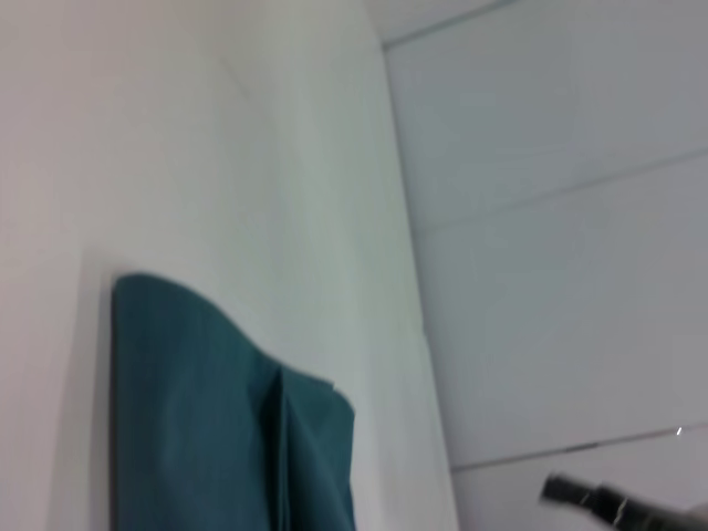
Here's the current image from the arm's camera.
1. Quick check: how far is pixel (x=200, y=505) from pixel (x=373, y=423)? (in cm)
About 35.4cm
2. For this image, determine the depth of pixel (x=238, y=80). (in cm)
About 52.9cm
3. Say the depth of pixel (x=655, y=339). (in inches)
About 37.0in
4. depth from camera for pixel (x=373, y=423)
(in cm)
About 64.7cm
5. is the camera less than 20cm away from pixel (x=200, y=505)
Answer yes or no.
No
